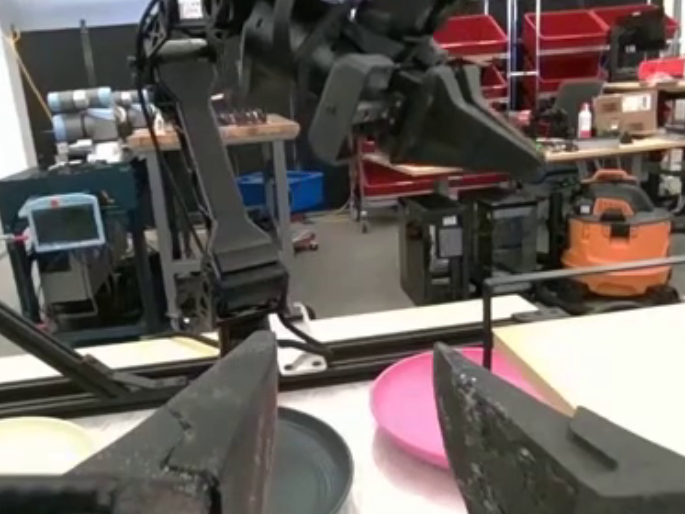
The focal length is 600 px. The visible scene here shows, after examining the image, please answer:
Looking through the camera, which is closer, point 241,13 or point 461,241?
point 241,13

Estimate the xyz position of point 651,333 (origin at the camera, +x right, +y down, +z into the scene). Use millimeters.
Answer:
(186, 46, 378)

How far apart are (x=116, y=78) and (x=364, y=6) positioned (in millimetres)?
4137

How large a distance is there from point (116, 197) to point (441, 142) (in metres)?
2.36

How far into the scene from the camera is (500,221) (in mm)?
2961

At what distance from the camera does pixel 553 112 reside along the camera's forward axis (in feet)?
11.00

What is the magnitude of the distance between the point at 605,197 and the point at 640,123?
0.71 m

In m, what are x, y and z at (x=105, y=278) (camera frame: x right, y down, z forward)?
(-1.121, 0.100, 2.714)

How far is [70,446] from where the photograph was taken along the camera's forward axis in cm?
51.7

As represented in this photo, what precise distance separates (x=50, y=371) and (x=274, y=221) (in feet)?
7.91

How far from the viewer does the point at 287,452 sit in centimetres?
51.3

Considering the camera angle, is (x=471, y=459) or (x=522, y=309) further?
(x=522, y=309)

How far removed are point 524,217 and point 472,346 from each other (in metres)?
2.42

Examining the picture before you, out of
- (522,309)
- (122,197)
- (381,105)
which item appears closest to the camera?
(381,105)

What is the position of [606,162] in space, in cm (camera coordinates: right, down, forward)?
(134.8, -48.7, 317.1)

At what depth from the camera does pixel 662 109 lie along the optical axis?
3.48m

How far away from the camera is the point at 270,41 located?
1.265 feet

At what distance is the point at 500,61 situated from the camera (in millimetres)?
4134

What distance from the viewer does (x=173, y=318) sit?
8.906ft

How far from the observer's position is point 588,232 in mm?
2865

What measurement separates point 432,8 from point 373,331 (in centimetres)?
45.4

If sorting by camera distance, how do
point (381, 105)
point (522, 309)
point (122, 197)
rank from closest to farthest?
point (381, 105), point (522, 309), point (122, 197)

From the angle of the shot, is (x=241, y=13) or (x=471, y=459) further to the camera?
(x=241, y=13)
